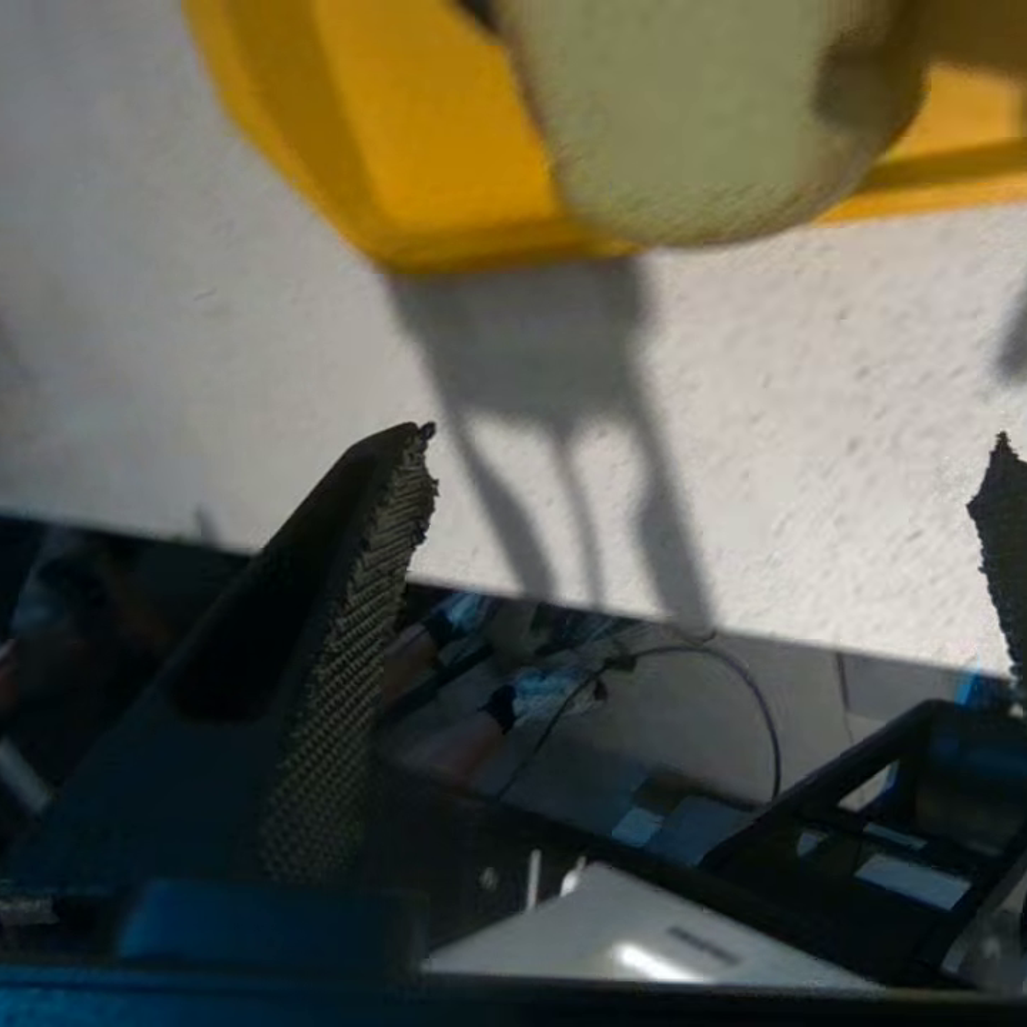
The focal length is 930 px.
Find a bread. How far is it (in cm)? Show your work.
Location: (699, 114)
Endpoints: (537, 124), (910, 124)
Size in pixels = 910 − 537 = 373 px
Physical size ≈ 9.1 cm
Depth = focal length × physical size / size in pixels = 930 × 9.1 / 373 = 22.7 cm
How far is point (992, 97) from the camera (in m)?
0.21
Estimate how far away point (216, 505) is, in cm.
56.2
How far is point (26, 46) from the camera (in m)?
0.42
